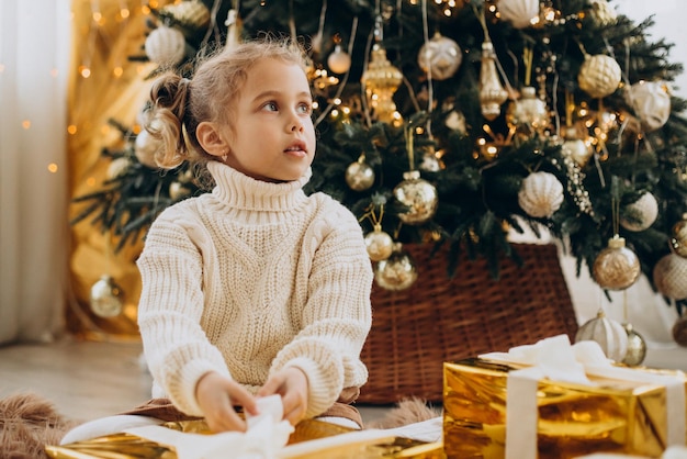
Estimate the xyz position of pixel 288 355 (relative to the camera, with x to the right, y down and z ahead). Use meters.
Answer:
(-0.06, 0.13, 0.87)

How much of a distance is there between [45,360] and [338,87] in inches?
44.2

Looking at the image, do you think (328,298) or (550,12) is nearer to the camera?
(328,298)

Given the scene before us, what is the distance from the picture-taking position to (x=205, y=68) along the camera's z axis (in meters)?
1.06

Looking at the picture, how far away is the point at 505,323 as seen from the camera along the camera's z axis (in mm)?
1715

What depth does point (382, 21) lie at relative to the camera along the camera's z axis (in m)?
1.66

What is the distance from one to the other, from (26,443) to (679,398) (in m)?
0.85

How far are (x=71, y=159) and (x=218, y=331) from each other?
1869 millimetres

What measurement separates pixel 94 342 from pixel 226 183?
174cm

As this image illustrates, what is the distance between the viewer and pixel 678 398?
2.40ft

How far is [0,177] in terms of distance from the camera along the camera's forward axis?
241 cm

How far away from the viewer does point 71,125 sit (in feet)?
8.66

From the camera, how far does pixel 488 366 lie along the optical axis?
0.82 meters

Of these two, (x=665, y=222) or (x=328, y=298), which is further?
(x=665, y=222)

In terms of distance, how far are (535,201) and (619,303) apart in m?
1.08

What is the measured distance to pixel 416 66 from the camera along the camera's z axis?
1.76 meters

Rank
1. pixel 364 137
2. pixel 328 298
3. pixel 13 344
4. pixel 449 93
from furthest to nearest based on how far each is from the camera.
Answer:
pixel 13 344 → pixel 449 93 → pixel 364 137 → pixel 328 298

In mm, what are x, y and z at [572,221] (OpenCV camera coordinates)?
(444, -16, 1586)

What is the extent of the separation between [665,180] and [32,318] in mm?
1877

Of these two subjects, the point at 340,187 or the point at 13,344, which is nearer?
the point at 340,187

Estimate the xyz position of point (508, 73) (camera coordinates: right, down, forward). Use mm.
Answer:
(356, -337, 1762)

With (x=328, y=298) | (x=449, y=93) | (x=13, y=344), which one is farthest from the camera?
(x=13, y=344)

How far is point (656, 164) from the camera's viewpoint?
5.33ft
